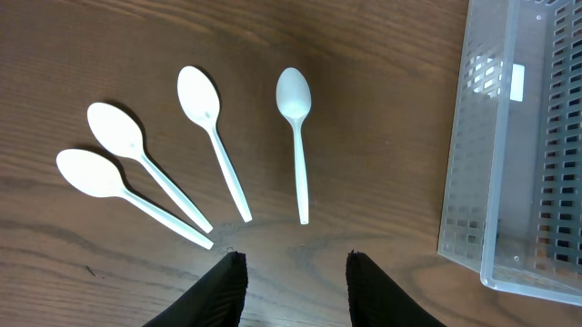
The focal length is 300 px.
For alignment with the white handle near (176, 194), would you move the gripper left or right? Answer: left
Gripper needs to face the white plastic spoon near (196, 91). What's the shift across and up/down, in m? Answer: left 0.100 m, up 0.005 m
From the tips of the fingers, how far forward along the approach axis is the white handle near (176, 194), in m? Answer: 0.182 m
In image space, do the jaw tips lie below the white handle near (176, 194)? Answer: yes
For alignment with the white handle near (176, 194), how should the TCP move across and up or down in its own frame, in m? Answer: left 0.117 m, down 0.087 m
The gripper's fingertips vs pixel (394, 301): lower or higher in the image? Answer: higher
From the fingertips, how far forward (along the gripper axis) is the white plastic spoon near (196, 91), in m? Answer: 0.238 m
